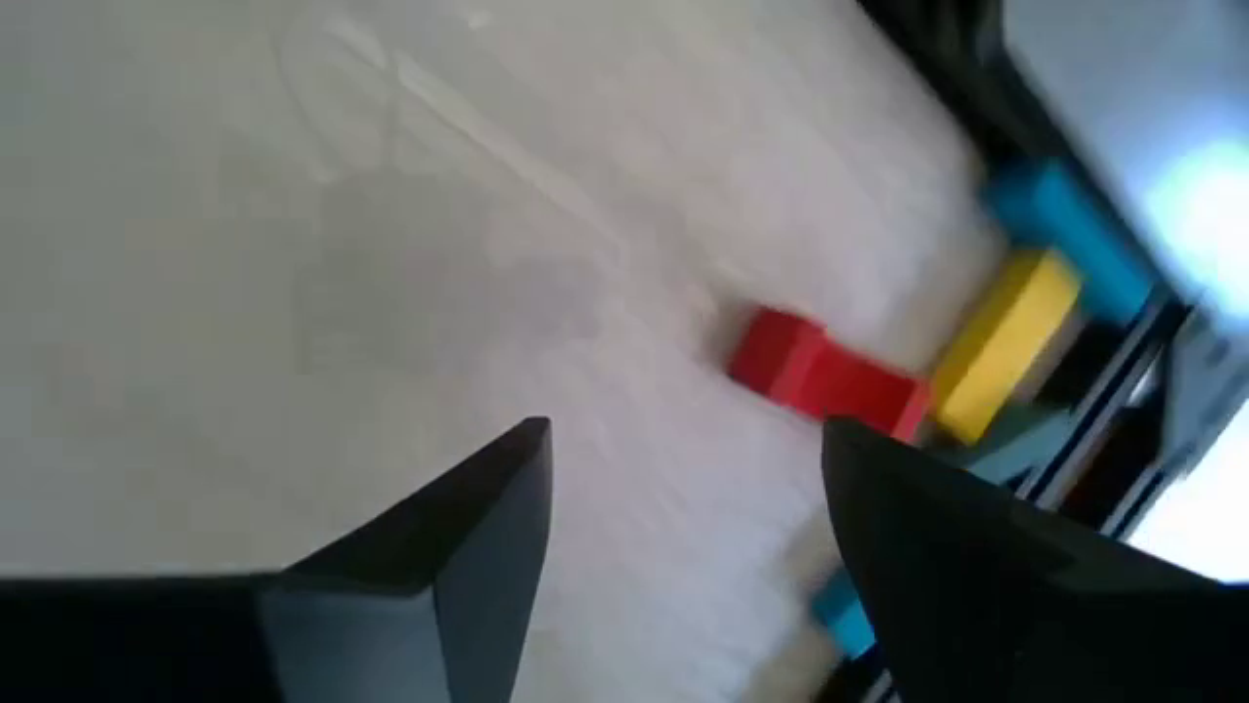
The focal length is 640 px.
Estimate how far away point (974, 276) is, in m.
0.257
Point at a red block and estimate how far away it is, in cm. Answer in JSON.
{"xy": [791, 364], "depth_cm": 21.0}
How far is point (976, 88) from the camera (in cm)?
22.3
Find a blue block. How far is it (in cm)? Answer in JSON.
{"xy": [1047, 213], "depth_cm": 23.3}
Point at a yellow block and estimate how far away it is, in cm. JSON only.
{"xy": [996, 350], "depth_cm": 25.1}
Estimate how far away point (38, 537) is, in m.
0.181
